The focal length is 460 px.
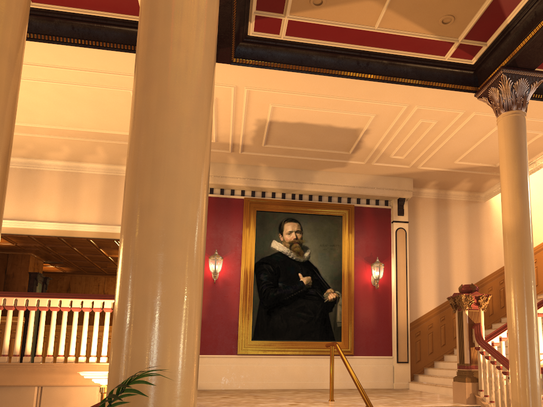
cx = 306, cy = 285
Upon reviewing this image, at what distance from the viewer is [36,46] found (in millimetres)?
6227

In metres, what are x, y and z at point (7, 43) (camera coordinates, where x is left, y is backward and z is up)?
(1.26, -1.92, 1.01)

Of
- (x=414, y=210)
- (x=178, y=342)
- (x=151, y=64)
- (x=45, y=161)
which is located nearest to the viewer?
(x=178, y=342)

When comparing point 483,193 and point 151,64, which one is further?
point 483,193

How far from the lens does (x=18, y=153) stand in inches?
374

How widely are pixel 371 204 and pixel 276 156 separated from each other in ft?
8.77

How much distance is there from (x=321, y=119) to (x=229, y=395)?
5079 millimetres

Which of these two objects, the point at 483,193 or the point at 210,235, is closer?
the point at 210,235

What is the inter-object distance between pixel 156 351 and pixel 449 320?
10.1m

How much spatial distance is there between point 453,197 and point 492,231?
52.3 inches

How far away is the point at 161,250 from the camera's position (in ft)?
5.93

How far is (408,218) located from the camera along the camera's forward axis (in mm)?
11203

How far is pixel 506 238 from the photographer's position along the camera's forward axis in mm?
5895

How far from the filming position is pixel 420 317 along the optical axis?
35.6 ft

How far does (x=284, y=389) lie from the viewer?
9599 mm

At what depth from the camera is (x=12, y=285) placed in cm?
1147

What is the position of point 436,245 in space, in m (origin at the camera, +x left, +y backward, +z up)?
(-3.13, -11.23, 0.97)

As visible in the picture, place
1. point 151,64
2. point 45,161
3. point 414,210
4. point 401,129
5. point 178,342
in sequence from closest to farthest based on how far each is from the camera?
point 178,342 < point 151,64 < point 401,129 < point 45,161 < point 414,210

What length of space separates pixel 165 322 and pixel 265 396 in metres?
6.40

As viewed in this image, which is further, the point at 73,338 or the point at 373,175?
the point at 373,175

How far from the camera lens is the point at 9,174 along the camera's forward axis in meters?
9.69

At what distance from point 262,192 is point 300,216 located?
1.03m

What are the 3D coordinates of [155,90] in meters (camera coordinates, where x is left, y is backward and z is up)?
(0.64, -1.91, 0.81)
